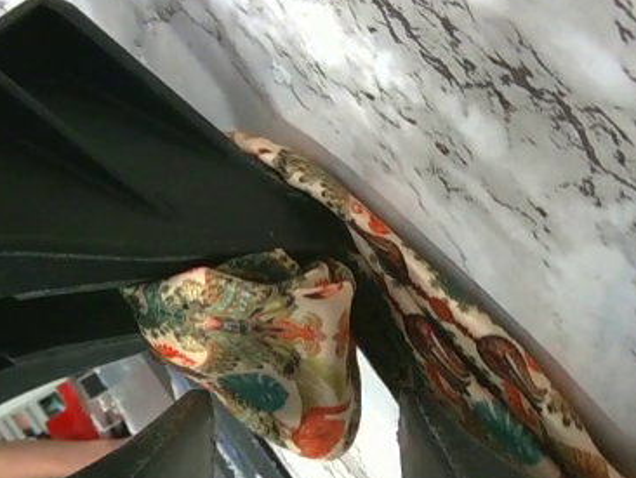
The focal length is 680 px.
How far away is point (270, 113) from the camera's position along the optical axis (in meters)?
0.168

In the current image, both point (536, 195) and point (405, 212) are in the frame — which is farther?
point (405, 212)

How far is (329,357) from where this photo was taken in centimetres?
13.1

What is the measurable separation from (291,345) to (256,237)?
0.082ft

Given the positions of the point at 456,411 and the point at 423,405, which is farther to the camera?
the point at 456,411

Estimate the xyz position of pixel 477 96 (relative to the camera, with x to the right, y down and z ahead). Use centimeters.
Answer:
(2.5, -2.2, 10.8)

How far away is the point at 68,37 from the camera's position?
149 millimetres

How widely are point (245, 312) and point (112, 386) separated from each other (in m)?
0.736

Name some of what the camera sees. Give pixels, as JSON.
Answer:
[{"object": "flat tie", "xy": [503, 397]}]

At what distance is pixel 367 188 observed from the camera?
0.147 metres

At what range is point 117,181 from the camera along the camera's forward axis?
0.140 m

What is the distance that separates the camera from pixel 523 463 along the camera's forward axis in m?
0.131

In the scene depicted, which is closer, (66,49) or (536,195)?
(536,195)

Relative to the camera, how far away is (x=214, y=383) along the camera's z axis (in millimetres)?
144

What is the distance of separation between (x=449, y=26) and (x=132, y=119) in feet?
0.250

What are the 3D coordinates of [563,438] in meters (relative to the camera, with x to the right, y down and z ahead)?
(0.045, 0.036, 0.120)

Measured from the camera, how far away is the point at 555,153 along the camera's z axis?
0.101 meters

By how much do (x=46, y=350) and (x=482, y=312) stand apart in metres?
0.097
